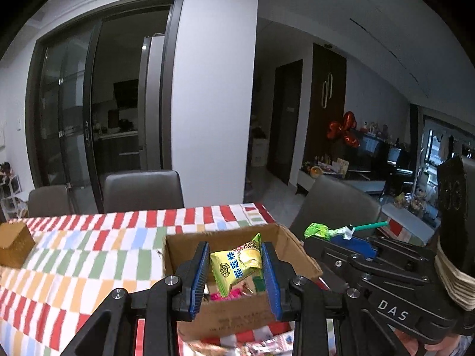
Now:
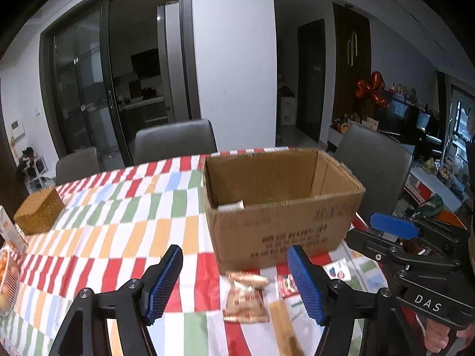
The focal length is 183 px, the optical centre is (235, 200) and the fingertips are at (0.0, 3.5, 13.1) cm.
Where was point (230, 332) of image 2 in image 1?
out of view
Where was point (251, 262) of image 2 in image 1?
[210, 333]
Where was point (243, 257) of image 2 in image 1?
[202, 330]
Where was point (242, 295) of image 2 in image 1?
out of view
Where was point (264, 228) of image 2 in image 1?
[220, 314]
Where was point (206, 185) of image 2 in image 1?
[166, 263]
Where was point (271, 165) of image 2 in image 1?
[231, 241]
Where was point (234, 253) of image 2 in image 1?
[194, 328]
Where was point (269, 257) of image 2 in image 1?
[227, 330]
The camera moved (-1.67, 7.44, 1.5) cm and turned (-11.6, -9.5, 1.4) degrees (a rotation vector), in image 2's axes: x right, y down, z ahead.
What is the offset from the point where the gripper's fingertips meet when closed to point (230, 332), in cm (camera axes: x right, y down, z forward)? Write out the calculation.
Same point in image 1: out of view, so can't triangulate
Depth ~ 21.6 cm
Right of the camera ~ -0.6 cm
Down from the camera ~ 19.3 cm
From the fingertips = (right, down, depth) - fingertips = (-0.6, 19.3, 21.6) - (0.0, 3.5, 13.1) = (-0.6, 15.8, 8.5) cm
Would the fingertips close on that exact spot? no
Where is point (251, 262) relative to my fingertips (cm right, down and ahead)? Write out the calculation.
Same point in image 1: (210, 333)
Lens distortion: too large to triangulate
Depth ~ 27.5 cm
Right of the camera ~ 2.5 cm
Down from the camera ~ 9.7 cm
From the fingertips = (right, down, depth) - fingertips = (2.5, 9.7, 27.5) - (0.0, 3.5, 13.1) = (2.5, 6.2, 14.4) cm
Would the fingertips close on that exact spot? no
